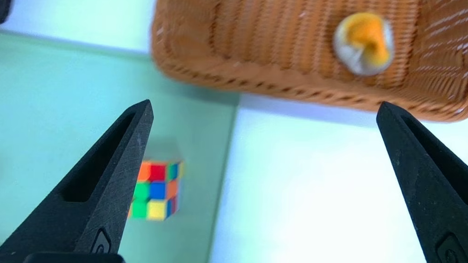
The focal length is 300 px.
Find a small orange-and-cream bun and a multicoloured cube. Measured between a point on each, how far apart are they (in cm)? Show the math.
Small orange-and-cream bun: at (364, 42), depth ≈ 31.7 cm
Multicoloured cube: at (157, 190), depth ≈ 29.6 cm
Difference in the image plane ≈ 26.2 cm
Depth difference = 31.7 − 29.6 = 2.1 cm
Total distance = √(difference in the image plane² + depth difference²) = √(26.2² + 2.1²) = 26.3 cm
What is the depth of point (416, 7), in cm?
33.7
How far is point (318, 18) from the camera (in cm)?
34.6
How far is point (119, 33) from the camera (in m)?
0.370
